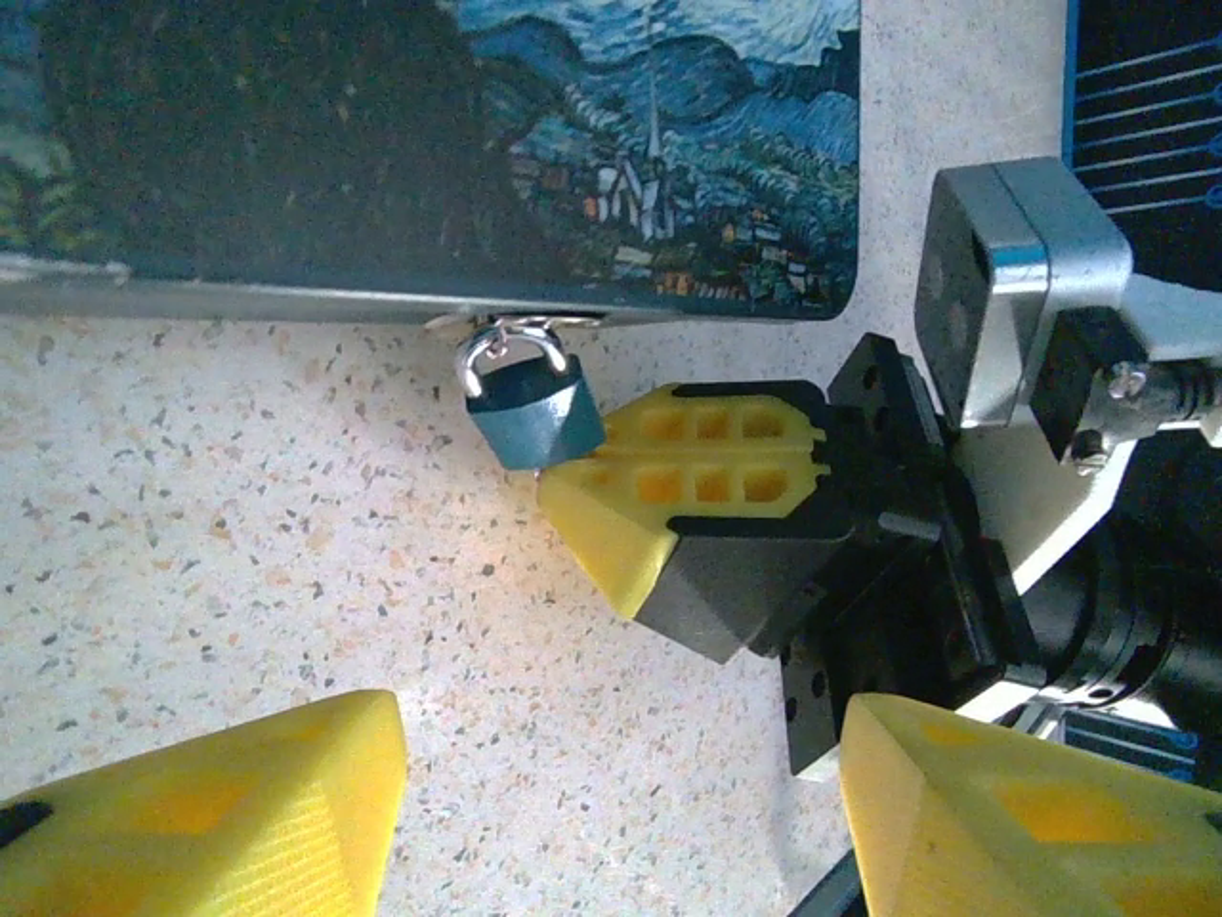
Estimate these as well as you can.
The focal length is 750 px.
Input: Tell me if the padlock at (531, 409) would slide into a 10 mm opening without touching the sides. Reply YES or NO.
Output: NO.
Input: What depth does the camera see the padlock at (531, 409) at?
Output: 147 mm.
